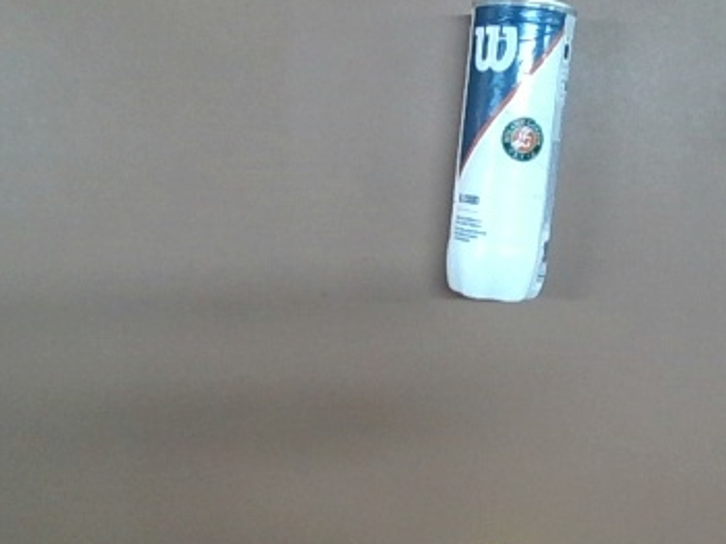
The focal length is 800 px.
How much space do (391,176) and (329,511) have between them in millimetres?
287

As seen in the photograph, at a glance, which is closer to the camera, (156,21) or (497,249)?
(497,249)

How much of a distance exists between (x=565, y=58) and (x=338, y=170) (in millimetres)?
195

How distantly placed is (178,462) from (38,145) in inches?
11.04

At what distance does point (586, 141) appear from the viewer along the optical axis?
2.009ft

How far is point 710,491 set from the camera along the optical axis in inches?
24.97

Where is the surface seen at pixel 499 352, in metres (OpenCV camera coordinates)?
(0.112, 0.066, 0.643)

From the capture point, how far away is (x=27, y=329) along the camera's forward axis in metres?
0.691

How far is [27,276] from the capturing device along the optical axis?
68.3 cm

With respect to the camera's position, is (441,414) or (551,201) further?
(441,414)

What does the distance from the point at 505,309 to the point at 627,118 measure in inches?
6.94

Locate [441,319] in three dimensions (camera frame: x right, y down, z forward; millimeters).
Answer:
(64, 39, 646)

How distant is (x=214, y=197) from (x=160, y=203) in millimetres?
44

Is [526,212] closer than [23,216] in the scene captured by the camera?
Yes

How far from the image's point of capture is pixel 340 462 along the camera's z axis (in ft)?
2.207

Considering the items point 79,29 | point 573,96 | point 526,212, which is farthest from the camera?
point 79,29

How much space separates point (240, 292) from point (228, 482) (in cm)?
16.5

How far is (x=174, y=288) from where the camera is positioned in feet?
2.196

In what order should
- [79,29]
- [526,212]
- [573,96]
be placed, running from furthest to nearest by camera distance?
[79,29] → [573,96] → [526,212]

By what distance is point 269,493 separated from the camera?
684 mm

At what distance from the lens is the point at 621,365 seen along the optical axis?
2.070ft

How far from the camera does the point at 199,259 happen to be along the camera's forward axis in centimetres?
66.3

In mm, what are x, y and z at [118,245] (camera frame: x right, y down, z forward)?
(-195, -21, 670)
